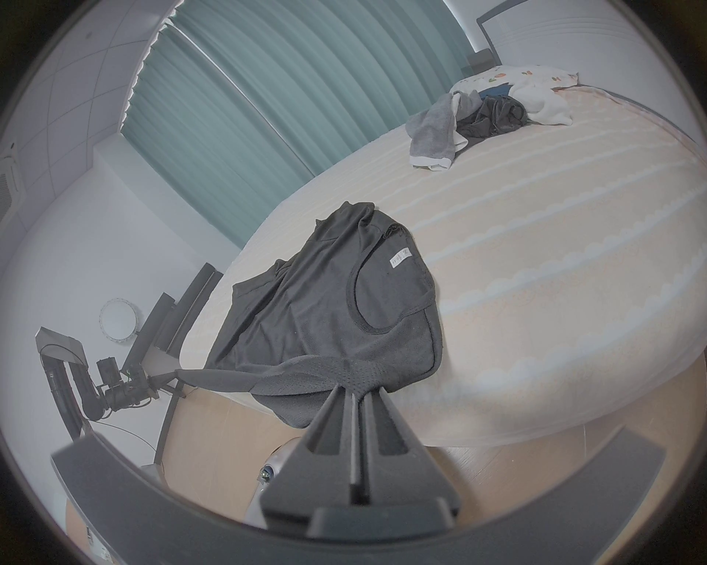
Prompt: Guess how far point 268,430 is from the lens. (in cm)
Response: 70.9

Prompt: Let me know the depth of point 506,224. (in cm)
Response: 18.8

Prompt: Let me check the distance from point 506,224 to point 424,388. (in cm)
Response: 20.8

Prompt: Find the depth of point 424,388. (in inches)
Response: 5.8

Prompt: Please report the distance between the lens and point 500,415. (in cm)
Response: 10.3

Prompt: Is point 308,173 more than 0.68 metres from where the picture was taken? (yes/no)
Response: Yes

